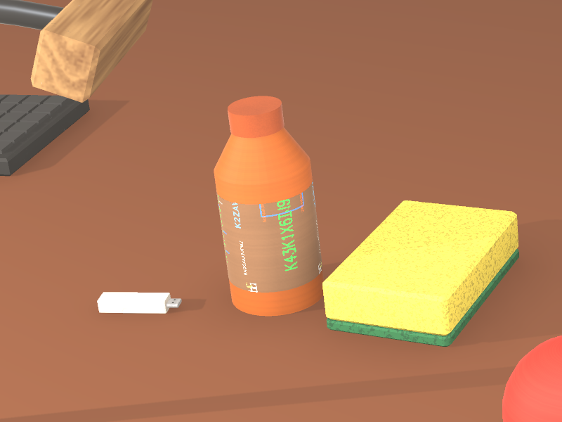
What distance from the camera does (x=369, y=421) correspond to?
75.1 centimetres

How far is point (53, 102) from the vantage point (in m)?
1.190

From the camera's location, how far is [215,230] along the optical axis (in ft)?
3.208

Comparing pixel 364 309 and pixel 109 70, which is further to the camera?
pixel 364 309

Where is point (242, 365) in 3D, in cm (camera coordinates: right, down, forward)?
(-2.1, 8.2, 81.5)

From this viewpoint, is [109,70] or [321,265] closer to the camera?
[109,70]

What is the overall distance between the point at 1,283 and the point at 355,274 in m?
0.239

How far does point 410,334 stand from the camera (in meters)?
0.815

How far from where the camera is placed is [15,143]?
44.24 inches

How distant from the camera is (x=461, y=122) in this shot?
110.2 centimetres

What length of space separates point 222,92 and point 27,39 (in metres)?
0.277

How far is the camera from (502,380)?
0.771 m

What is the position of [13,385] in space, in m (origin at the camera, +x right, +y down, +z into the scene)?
(-0.144, 0.094, 0.824)

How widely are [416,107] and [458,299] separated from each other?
349mm

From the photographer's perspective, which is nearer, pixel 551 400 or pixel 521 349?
pixel 551 400

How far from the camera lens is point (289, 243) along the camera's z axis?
84.7cm

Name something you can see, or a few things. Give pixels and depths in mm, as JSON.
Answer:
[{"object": "sponge", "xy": [422, 273], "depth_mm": 825}, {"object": "plug", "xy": [136, 302], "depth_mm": 881}]
